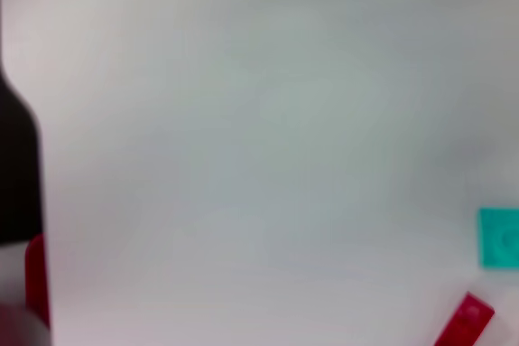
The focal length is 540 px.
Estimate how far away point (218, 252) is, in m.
0.31
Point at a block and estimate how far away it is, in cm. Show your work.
Position in the image: (512, 244)
Edge pixels: (512, 209), (512, 268)
Span in the image = 268 - 209 = 59 px
True span ≈ 3.1 cm
Depth = focal length * true span / span in the image = 540 * 3.1 / 59 = 28.4 cm
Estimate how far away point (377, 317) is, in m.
0.29
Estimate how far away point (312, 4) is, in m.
0.36
